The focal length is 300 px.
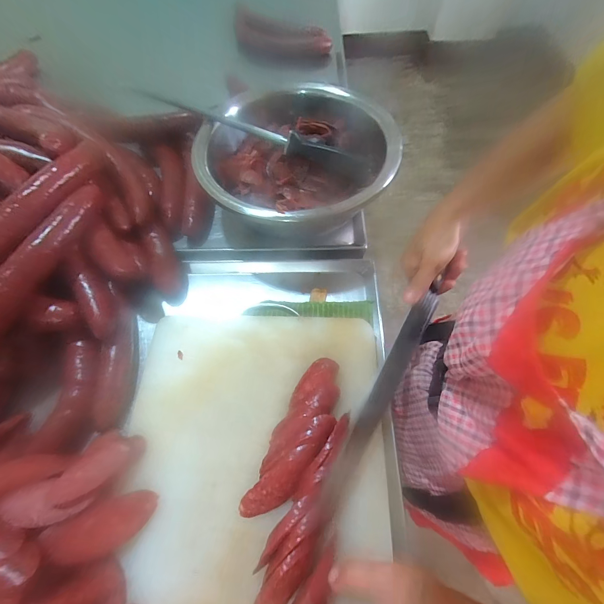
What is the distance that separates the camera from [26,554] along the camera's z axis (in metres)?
0.251

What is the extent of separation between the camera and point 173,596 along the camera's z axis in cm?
28.0

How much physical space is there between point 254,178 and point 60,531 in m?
0.453

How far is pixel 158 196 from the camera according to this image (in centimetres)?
48.2

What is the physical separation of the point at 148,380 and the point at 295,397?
188 millimetres

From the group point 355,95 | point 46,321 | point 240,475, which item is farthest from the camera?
point 355,95

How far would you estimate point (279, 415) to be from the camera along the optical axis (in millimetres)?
349

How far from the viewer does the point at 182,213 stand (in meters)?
0.463

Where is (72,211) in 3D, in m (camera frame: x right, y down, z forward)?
(-0.283, -0.111, 0.365)

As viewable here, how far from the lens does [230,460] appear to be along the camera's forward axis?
33.0 cm

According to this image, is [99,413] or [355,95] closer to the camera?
[99,413]

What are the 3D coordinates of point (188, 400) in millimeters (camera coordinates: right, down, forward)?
(-137, 119, 359)

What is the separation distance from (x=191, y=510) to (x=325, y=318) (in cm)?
26.1

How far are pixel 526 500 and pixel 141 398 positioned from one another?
1.244 ft

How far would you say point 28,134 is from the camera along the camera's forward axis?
0.413 metres

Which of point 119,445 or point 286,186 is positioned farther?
point 286,186

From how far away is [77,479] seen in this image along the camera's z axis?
305 mm

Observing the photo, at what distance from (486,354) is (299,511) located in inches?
8.61

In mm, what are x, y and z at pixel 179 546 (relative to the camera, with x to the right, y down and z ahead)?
(-122, 242, 293)

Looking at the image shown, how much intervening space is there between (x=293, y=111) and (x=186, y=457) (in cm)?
57.9

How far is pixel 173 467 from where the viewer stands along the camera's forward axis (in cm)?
32.9

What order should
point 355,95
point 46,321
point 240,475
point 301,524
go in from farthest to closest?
1. point 355,95
2. point 46,321
3. point 240,475
4. point 301,524

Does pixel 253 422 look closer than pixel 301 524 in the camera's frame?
No
